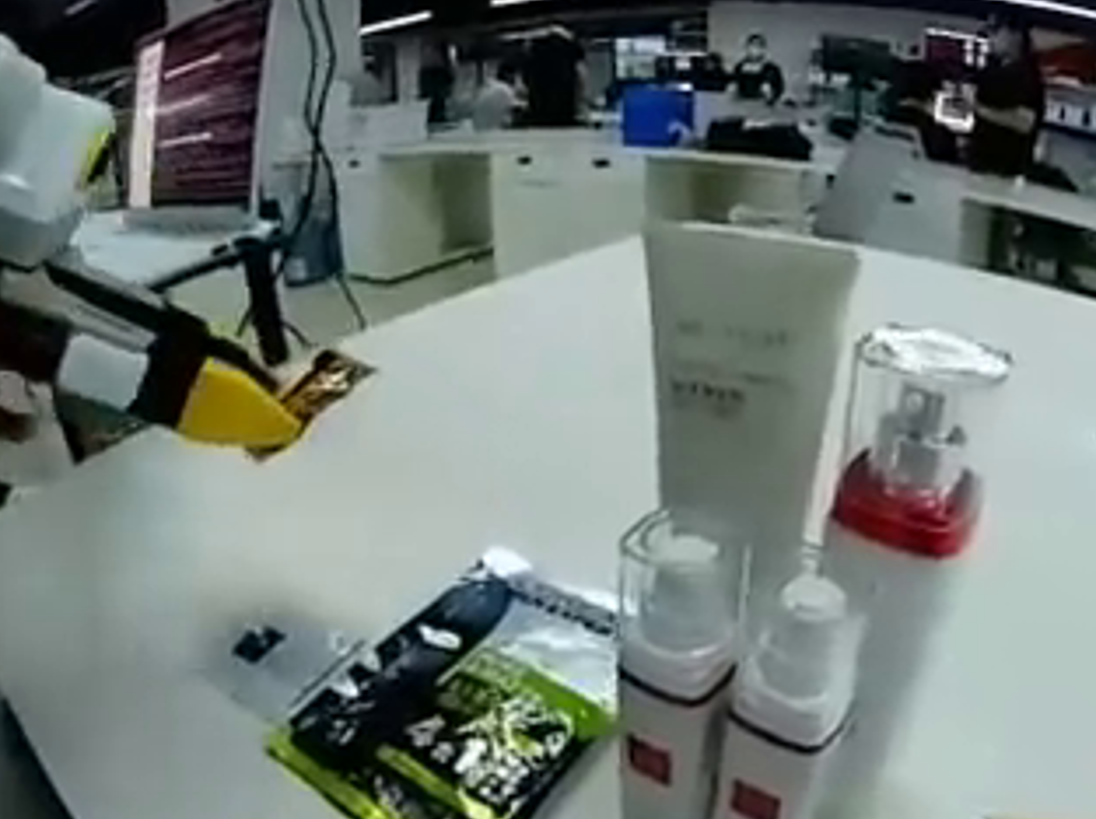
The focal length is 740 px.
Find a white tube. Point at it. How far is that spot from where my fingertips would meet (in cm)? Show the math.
Where the fingertips would meet: at (692, 816), depth: about 12.8 cm
White tube: at (747, 302), depth: about 19.1 cm
Ahead = object depth - fingertip depth = 19.1 - 12.8 = 6.3 cm
Right of the fingertips: about 2.0 cm
Down from the fingertips: about -11.2 cm
Distance = sqrt(ahead^2 + right^2 + down^2) = sqrt(6.3^2 + 2.0^2 + (-11.2)^2) = 13.0 cm
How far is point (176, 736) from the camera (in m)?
0.271
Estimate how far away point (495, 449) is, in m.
0.492
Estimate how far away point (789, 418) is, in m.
0.199
